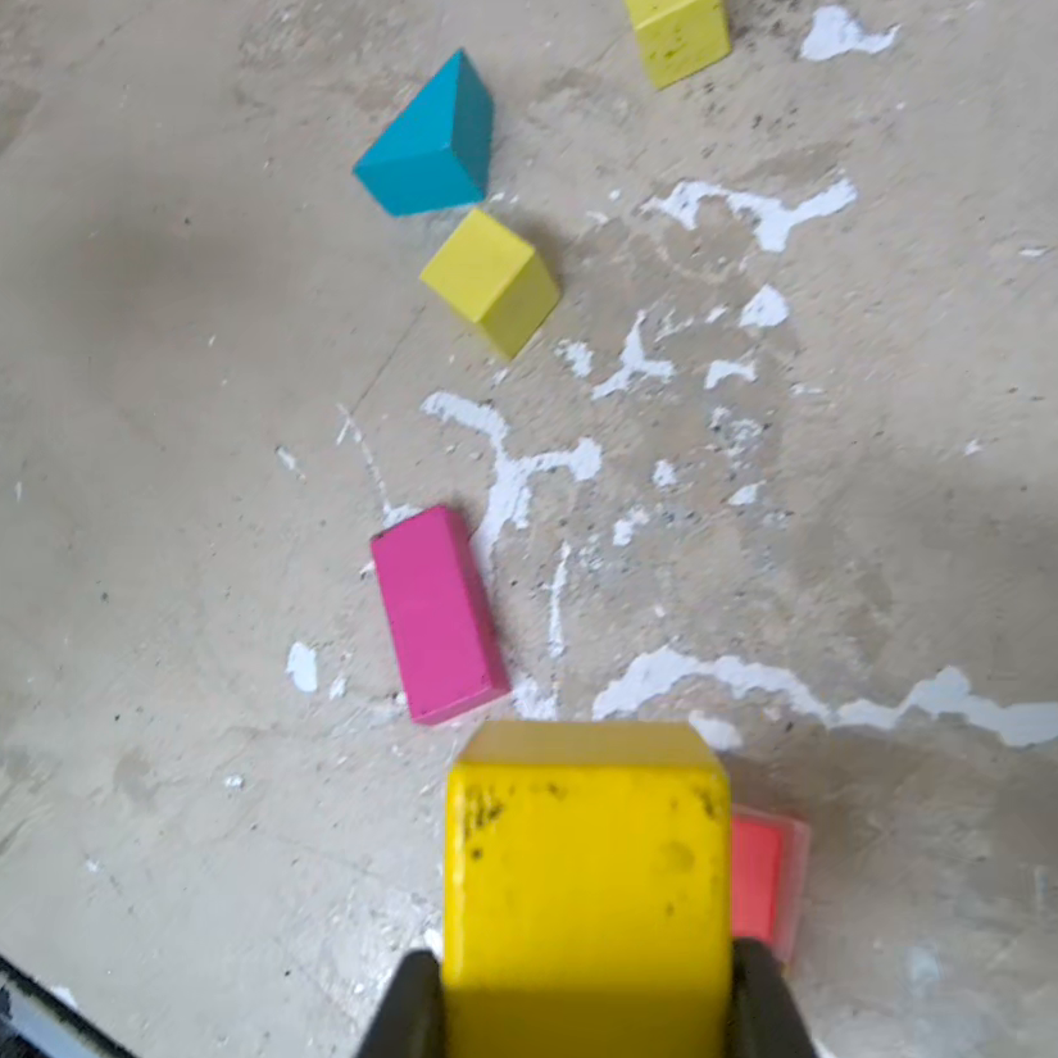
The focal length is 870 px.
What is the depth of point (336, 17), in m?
0.38
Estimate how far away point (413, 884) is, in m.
0.27
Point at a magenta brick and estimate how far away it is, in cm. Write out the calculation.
Location: (439, 613)
Edges: (412, 516), (464, 713)
Span in pixels = sqrt((464 - 412)^2 + (713 - 516)^2) = 204 px
Physical span: about 6.2 cm
Distance = focal length * physical span / span in pixels = 870 * 6.2 / 204 = 26.4 cm
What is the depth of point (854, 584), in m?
0.25
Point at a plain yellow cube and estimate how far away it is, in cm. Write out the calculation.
Location: (490, 280)
Edges: (445, 243), (543, 324)
Span in pixels = sqrt((543 - 445)^2 + (324 - 243)^2) = 127 px
Physical span: about 4.1 cm
Distance = focal length * physical span / span in pixels = 870 * 4.1 / 127 = 28.1 cm
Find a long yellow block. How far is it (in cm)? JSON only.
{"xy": [586, 879], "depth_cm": 8.7}
